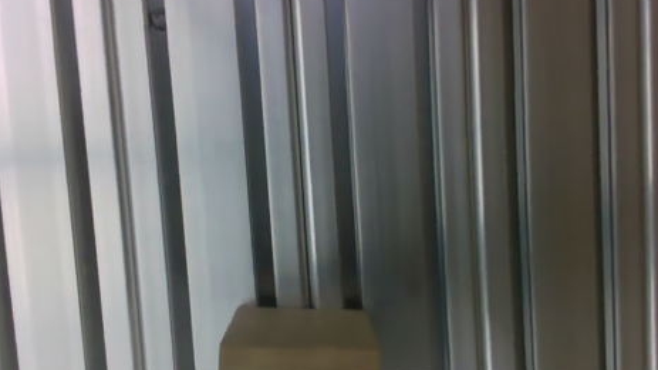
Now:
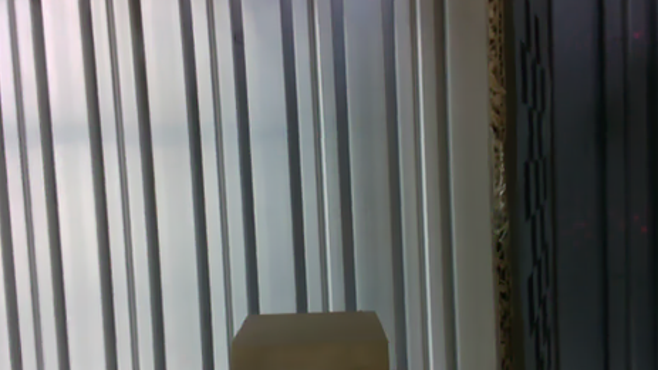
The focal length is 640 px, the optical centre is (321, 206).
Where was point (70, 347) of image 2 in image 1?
out of view
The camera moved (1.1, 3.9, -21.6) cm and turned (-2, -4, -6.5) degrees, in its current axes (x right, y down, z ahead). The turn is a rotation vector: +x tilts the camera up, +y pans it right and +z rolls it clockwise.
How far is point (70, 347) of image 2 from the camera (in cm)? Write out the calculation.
Match in image 1: out of view, so can't triangulate
Estimated depth ≈ 53.3 cm
